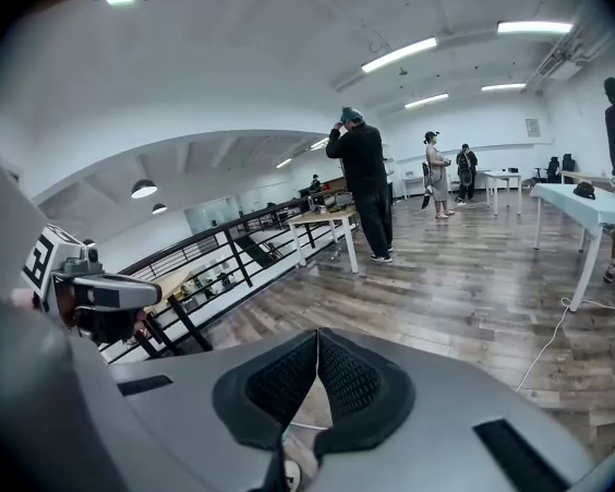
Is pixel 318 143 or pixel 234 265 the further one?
pixel 318 143

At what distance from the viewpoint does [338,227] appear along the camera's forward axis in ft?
12.17

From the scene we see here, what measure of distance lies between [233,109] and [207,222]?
18.808 feet

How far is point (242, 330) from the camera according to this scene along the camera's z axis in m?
1.51

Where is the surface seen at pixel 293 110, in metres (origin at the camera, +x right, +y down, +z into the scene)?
(-0.282, -2.467, 2.519)

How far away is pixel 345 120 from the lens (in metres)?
1.46

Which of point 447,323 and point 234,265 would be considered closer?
point 447,323

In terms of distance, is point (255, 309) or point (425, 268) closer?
point (425, 268)

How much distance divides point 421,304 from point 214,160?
298.48 inches

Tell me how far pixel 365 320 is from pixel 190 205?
7446 mm

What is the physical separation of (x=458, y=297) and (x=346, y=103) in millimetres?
5118

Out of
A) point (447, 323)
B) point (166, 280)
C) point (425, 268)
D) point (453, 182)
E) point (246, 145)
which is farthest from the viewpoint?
point (246, 145)

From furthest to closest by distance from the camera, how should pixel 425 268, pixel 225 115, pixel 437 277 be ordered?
pixel 225 115 > pixel 425 268 > pixel 437 277

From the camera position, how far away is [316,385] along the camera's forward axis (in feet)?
2.70

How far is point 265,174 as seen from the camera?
646.6 cm

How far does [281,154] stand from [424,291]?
7005 millimetres

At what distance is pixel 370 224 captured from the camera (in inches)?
69.66

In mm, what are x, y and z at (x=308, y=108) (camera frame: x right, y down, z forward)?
(-28, -2760, 2751)

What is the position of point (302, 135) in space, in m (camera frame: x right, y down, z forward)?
(-0.123, -2.217, 2.964)

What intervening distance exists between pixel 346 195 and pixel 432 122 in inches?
204.83

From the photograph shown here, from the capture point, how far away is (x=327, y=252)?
2.83 metres

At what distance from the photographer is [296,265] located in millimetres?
2560

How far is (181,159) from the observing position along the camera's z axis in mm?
4688
